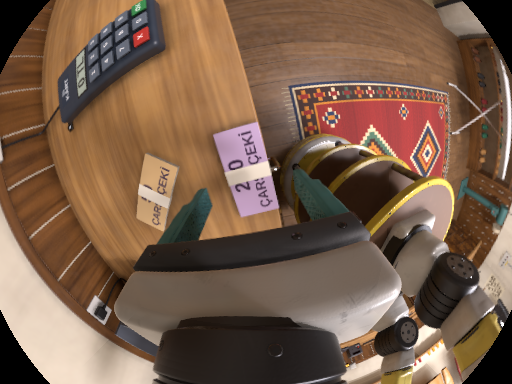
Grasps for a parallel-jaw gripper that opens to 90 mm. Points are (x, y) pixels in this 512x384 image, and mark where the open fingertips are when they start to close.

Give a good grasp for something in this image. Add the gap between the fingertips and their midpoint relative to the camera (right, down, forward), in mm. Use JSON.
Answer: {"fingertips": [[222, 178], [275, 164]], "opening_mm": 90, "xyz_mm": [-13, -33, 275]}

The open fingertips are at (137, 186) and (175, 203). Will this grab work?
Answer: Yes

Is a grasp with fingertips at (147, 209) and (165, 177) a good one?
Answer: No

